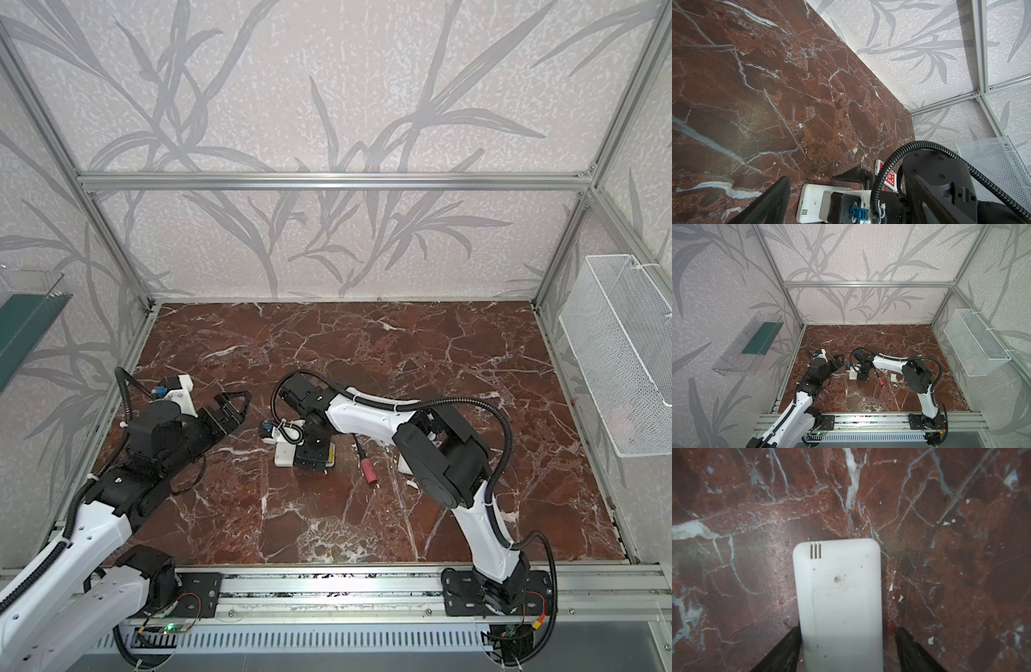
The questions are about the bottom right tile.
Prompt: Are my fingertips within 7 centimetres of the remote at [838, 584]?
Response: Yes.

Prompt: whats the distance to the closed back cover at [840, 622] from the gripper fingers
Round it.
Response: The straight-line distance between the gripper tips and the closed back cover at [840, 622] is 2 centimetres.

